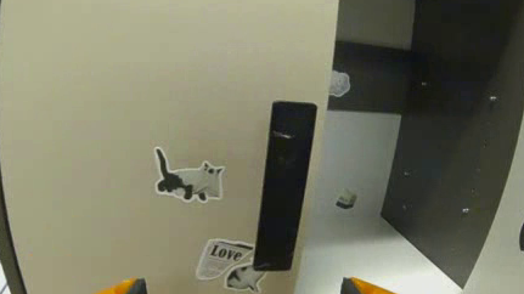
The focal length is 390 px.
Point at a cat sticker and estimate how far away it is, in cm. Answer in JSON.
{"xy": [190, 185], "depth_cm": 28.3}
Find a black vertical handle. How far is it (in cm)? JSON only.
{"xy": [292, 120], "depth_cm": 24.6}
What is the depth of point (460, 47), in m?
0.465
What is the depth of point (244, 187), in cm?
29.0
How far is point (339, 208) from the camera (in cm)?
63.8
